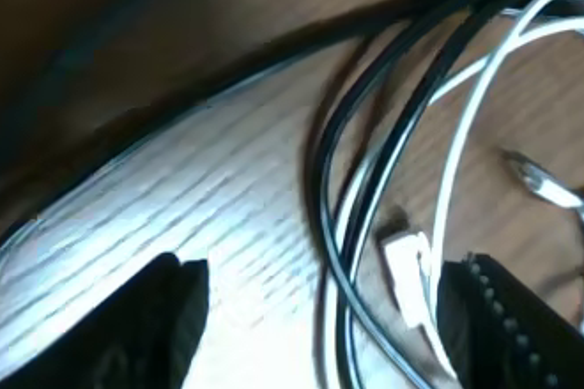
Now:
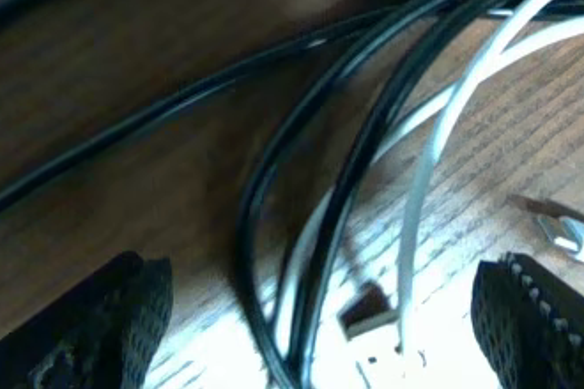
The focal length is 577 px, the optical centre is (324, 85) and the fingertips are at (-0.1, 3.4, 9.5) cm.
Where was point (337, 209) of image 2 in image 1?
[387, 155]
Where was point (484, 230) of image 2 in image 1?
[475, 172]
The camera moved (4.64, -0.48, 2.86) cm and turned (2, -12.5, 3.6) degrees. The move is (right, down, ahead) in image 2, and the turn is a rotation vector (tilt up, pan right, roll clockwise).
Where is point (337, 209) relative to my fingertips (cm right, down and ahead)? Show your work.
Match in image 1: (387, 155)
Lens distortion: small
With the camera's turn undone = (387, 155) rotated by (-2, 12.5, -3.6) degrees = (526, 171)
Shift in x = 526 - 337 = 189 px
Pixels from centre = 526 - 324 = 202 px
Depth = (focal length × move right - pixels from centre × move ahead) / shift = (577 × 4.64 - 202 × 2.86) / 189 = (2677.28 - 577.72) / 189 = 2099.56 / 189 = 11.1 cm
Right of the camera = (x - centre x) × depth / focal length = (337 - 324) × 11.1 / 577 = 0.3 cm
Down from the camera = (y - centre y) × depth / focal length = (209 - 85) × 11.1 / 577 = 2.4 cm
From the fingertips = (right, down, depth) - fingertips = (0.3, 2.4, 11.1) - (-0.1, 3.4, 9.5) = (0.4, -1.0, 1.6) cm
If I closed now, would that point be between the fingertips? no
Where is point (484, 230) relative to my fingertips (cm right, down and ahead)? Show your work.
Match in image 1: (475, 172)
Lens distortion: small
With the camera's turn undone = (475, 172) rotated by (-2, 12.5, -3.6) degrees = (628, 187)
Shift in x = 628 - 484 = 144 px
Pixels from centre = 628 - 324 = 304 px
Depth = (focal length × move right - pixels from centre × move ahead) / shift = (577 × 4.64 - 304 × 2.86) / 144 = (2677.28 - 869.44) / 144 = 1807.84 / 144 = 12.6 cm
Right of the camera = (x - centre x) × depth / focal length = (484 - 324) × 12.6 / 577 = 3.5 cm
Down from the camera = (y - centre y) × depth / focal length = (230 - 85) × 12.6 / 577 = 3.2 cm
From the fingertips = (right, down, depth) - fingertips = (3.5, 3.2, 12.6) - (-0.1, 3.4, 9.5) = (3.6, -0.2, 3.1) cm
If I closed now, would that point be between the fingertips? no
